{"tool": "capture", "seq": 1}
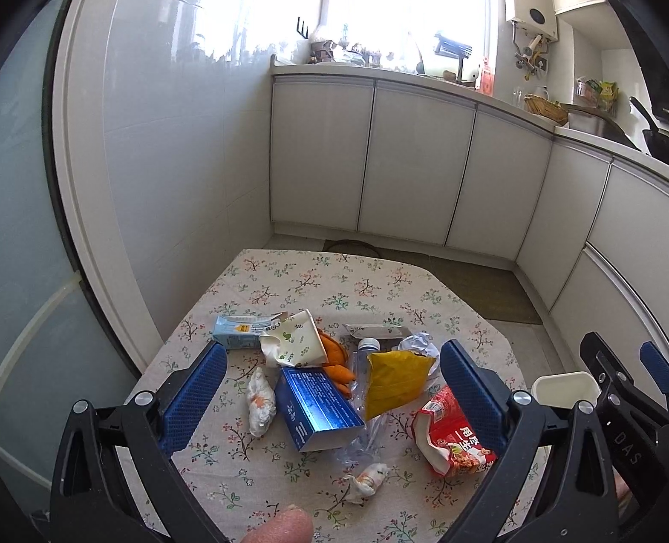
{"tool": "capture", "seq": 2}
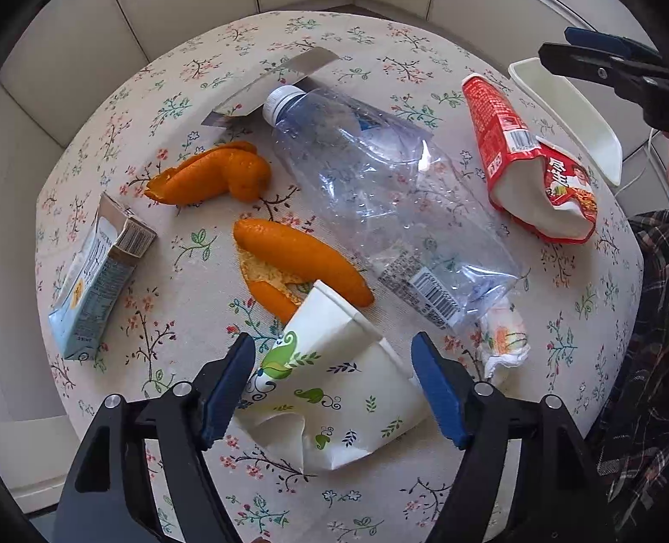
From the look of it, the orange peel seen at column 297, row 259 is 13cm from the camera.
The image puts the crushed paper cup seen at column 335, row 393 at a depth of 10cm.
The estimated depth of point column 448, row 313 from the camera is 12cm.
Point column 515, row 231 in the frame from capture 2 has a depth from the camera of 16cm.
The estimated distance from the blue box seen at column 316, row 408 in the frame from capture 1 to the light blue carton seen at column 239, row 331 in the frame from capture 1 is 18cm.
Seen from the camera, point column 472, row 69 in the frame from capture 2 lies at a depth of 20cm.
